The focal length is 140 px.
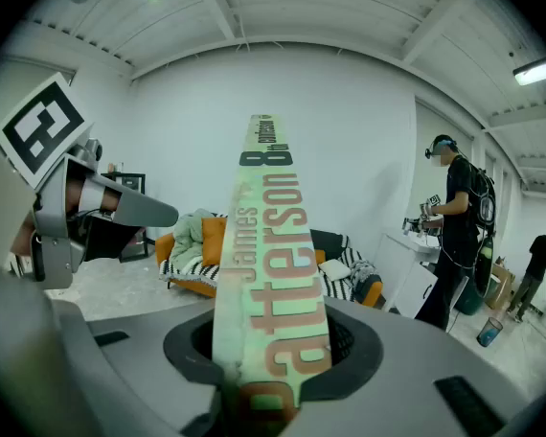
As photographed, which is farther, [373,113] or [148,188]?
[148,188]

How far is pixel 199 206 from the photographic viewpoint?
1571 mm

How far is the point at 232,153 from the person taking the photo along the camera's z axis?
143.1 centimetres

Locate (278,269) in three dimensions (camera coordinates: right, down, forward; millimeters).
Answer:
(3, 27, 73)

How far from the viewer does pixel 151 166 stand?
1.549 m

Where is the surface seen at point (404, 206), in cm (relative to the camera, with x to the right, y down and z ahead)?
(150.0, -14.4, 131.8)

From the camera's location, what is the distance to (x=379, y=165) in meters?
1.280

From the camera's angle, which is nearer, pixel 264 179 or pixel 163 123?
pixel 264 179

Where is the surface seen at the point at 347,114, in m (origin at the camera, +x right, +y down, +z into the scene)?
(0.763, -1.074, 1.218)

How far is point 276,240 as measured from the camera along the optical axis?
0.083 m

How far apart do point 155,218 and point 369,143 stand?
1769 mm

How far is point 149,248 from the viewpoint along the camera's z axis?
5.451 ft

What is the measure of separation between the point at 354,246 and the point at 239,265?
1688 mm

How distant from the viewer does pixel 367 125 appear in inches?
47.68

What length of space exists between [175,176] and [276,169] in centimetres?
191.2

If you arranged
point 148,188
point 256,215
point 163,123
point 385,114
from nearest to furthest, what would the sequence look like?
point 256,215 < point 385,114 < point 163,123 < point 148,188

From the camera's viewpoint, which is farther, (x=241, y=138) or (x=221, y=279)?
(x=241, y=138)

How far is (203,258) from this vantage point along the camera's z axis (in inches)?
41.39

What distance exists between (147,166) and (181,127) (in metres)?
0.744

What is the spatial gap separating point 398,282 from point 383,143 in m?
1.402

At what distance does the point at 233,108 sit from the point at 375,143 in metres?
1.544

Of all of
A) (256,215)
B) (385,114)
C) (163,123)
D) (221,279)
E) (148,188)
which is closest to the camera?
(221,279)

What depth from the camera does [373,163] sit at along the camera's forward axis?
1287mm
